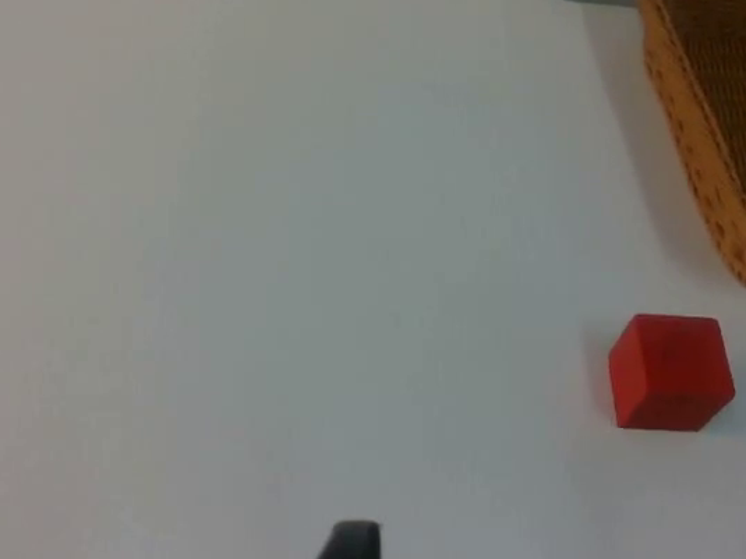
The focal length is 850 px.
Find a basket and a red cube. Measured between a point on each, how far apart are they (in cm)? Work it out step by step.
Basket: pixel (745, 66), depth ~ 66.2 cm
Red cube: pixel (671, 375), depth ~ 45.5 cm
Difference in the image plane ~ 25.9 cm
Depth difference = 66.2 - 45.5 = 20.7 cm
Distance = sqrt(difference in the image plane**2 + depth difference**2) = sqrt(25.9**2 + 20.7**2) = 33.2 cm
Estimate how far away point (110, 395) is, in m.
0.462
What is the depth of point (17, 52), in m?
0.589
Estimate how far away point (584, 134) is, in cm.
61.7
